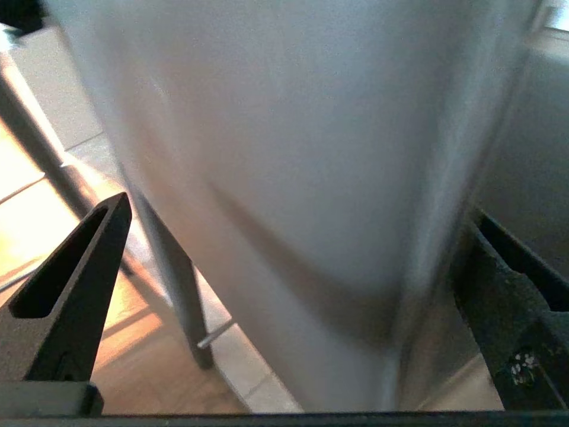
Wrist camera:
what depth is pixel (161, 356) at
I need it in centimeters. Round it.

79 cm or so.

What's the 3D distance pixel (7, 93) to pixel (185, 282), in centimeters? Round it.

Just about 42 cm.

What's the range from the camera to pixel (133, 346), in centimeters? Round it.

That's 80 cm.

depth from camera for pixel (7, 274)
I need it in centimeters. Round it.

The depth is 97 cm.

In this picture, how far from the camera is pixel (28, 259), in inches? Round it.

Looks like 39 in.

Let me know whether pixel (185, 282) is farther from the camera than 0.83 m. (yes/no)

no

